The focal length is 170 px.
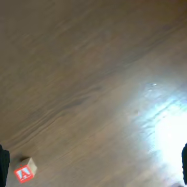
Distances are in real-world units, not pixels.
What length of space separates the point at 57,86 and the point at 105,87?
3.91 inches

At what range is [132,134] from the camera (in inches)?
14.71

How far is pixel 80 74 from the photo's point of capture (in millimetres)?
343

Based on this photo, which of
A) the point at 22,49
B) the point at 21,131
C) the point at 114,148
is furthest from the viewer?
the point at 114,148

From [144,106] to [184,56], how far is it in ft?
0.444

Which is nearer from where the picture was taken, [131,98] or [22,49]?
[22,49]

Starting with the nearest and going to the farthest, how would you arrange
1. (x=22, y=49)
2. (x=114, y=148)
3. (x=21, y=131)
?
(x=22, y=49), (x=21, y=131), (x=114, y=148)

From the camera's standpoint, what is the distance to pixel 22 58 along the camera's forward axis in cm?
32.5

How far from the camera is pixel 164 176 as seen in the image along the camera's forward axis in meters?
0.397

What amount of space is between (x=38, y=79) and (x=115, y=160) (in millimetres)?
243

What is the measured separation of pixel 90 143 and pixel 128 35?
0.240 metres

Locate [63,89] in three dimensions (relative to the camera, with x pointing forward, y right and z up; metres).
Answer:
(0.343, -0.062, 0.008)

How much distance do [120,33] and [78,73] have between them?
118 millimetres

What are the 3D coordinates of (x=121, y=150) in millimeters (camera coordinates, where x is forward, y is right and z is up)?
(376, 62, -127)

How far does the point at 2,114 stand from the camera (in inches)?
13.20

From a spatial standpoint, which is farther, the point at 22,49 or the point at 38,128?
the point at 38,128

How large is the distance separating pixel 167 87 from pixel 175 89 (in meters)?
0.020

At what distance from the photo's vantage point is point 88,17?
0.330 m

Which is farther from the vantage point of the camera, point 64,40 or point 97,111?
point 97,111

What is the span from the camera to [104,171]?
37.8 centimetres

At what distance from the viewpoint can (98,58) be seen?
343 millimetres

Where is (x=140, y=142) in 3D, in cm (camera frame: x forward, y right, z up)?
(37.8, 10.4, -10.9)

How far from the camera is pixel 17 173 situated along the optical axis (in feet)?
1.068
